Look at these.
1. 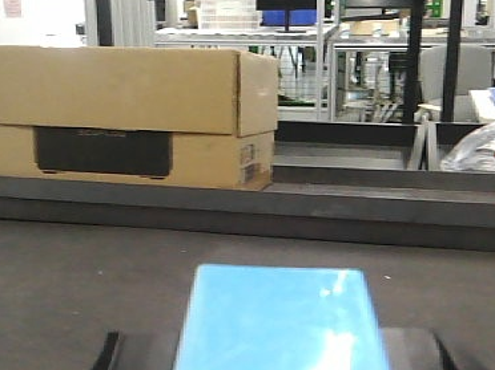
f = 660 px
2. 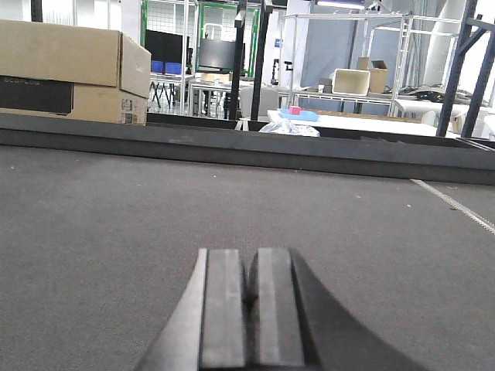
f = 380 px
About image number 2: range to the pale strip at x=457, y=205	79.3 cm
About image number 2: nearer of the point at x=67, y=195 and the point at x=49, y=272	the point at x=49, y=272
